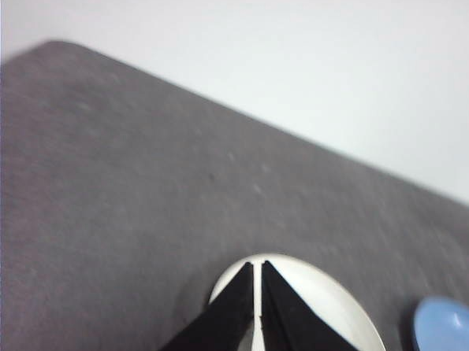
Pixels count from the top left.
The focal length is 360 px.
Q1. In the gripper's own frame, where vertically is the white plate located at (339, 312) compared with the gripper's line of pointing? (in meters)
A1. 0.216 down

Q2. The white plate located at (339, 312): how far in front of the fingers, along the direction the hand points? (in meters)
A2. 0.238

Q3. Tell me the sideways offset of the white plate located at (339, 312) relative to the end effector. (in meters)
A3. 0.094 right

